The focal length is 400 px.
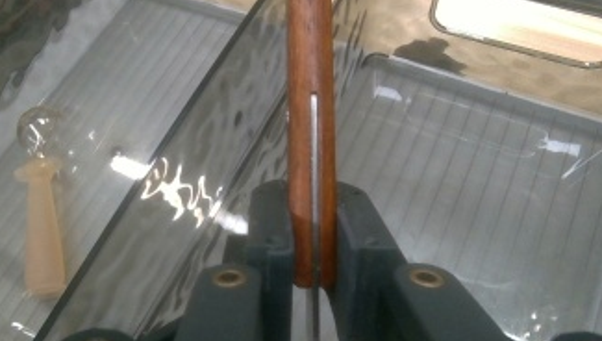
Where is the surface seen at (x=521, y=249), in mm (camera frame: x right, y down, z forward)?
(107, 39, 202)

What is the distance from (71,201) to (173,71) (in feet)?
0.344

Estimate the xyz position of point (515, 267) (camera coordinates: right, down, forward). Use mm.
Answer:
(102, 47, 199)

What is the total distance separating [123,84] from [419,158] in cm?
19.4

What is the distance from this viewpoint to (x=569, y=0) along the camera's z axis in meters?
0.191

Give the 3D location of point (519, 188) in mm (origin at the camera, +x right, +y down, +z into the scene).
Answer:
(112, 9, 216)

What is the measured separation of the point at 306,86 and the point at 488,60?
17.7 centimetres

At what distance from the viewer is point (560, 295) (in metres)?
0.192

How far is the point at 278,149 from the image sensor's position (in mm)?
177

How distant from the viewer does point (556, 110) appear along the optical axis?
0.233 meters

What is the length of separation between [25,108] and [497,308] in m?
0.299

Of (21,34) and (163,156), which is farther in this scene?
(21,34)

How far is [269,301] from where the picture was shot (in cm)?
7.4

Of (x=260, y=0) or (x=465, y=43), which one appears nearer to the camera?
(x=260, y=0)

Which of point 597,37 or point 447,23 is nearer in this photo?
point 597,37

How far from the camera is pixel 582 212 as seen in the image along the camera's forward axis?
0.686ft

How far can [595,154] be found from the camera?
0.222 m

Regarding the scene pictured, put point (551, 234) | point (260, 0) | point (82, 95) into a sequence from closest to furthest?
point (260, 0)
point (551, 234)
point (82, 95)

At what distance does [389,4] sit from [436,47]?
3.6 centimetres

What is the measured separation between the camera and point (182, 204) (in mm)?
179

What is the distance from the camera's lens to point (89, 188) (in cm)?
23.0

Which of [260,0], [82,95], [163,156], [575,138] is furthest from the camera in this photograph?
[82,95]

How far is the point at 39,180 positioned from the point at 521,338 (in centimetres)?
26.0
